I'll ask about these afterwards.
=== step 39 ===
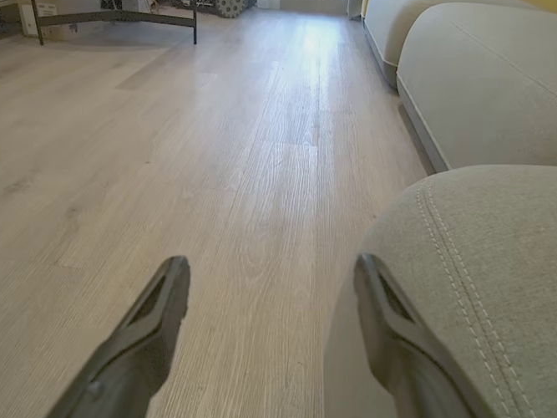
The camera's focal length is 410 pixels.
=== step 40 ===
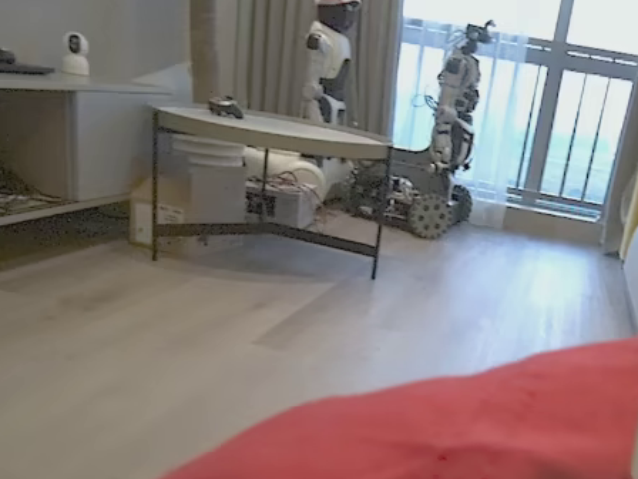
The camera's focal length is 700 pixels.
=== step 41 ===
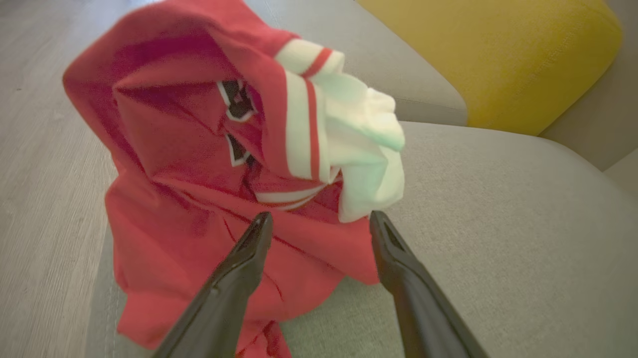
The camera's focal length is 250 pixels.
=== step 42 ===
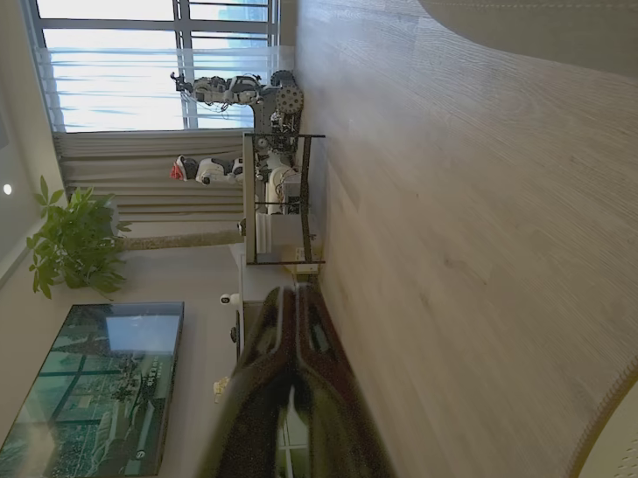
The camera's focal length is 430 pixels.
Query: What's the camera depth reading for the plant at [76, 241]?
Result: 340.9 centimetres.
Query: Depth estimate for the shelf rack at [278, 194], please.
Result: 314.8 centimetres.
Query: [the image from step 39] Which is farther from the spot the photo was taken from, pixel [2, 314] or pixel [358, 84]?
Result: Pixel [358, 84].
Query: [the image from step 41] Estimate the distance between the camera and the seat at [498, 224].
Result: 33.8 centimetres.
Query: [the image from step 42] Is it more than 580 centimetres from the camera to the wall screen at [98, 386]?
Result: Nope.
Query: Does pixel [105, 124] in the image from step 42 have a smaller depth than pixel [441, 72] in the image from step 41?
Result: Nope.
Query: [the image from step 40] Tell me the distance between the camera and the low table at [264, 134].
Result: 223.6 centimetres.
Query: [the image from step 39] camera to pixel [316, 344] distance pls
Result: 60.1 centimetres.
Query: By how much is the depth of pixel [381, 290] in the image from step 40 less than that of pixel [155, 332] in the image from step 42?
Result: 38.4 centimetres.
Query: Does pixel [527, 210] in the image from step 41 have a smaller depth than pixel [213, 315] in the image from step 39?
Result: Yep.
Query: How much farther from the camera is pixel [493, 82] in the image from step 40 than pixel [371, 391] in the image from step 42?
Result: 202.6 centimetres.
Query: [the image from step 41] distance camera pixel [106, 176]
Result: 62.3 centimetres.
